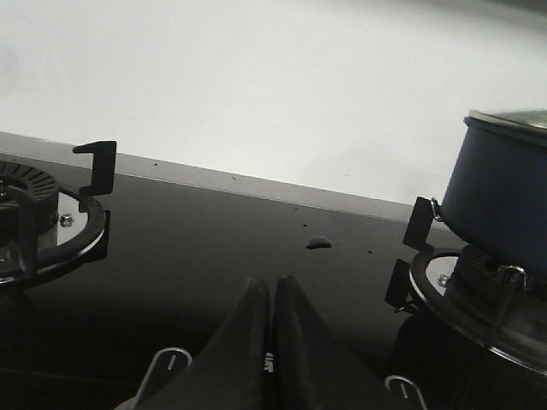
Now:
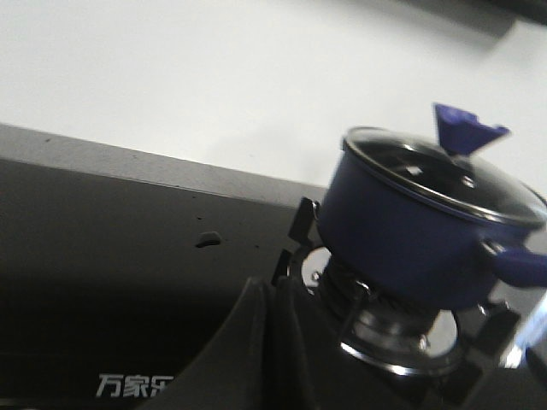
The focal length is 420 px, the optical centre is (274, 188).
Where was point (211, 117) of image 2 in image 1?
[306, 136]
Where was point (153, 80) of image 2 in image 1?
[251, 103]
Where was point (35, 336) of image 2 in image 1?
[166, 312]
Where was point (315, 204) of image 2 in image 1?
[433, 202]
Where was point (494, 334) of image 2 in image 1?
out of view
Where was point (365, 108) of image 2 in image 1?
hidden
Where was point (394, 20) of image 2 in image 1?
[491, 26]
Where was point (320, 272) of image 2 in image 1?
[448, 277]
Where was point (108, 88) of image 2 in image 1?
[211, 113]
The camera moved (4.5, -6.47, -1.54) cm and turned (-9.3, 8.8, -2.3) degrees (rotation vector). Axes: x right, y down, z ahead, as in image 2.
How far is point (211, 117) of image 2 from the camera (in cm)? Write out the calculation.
Same point in image 1: (306, 136)
Lens distortion: small
Corrected for the turn = (306, 136) rotated by (9.3, -8.8, 2.3) degrees = (245, 65)
Disparity in y = 65 − 117 = -52 px
Pixels from centre = 65 − 188 = -123 px
Depth = (focal length × move down − pixels from centre × move ahead) ÷ disparity = (420 × (-6.47) − (-123) × (-1.54)) ÷ (-52) = (-2717.4 − 189.42) ÷ (-52) = -2906.82 ÷ (-52) = 55.9 cm
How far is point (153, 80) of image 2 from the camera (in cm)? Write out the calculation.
Same point in image 1: (251, 103)
Lens distortion: small
Corrected for the turn = (251, 103) rotated by (9.3, -8.8, 2.3) degrees = (187, 24)
Disparity in y = 24 − 80 = -56 px
Pixels from centre = 24 − 188 = -164 px
Depth = (focal length × move down − pixels from centre × move ahead) ÷ disparity = (420 × (-6.47) − (-164) × (-1.54)) ÷ (-56) = (-2717.4 − 252.56) ÷ (-56) = -2969.96 ÷ (-56) = 53.0 cm
